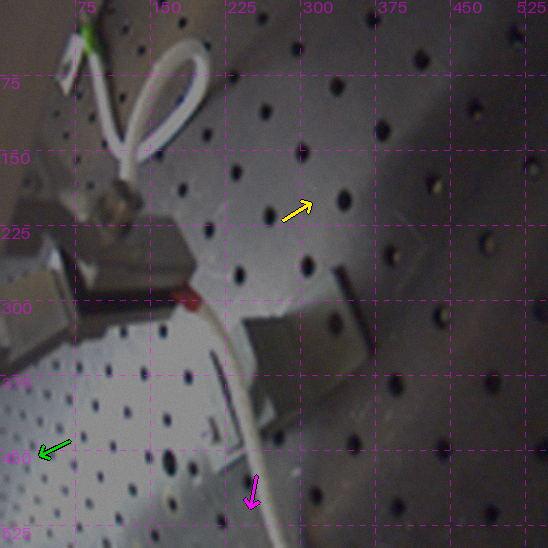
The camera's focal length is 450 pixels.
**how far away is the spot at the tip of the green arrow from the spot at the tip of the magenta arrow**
201 mm

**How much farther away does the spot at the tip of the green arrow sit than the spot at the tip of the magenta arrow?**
115 mm

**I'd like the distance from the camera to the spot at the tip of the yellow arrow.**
169 mm

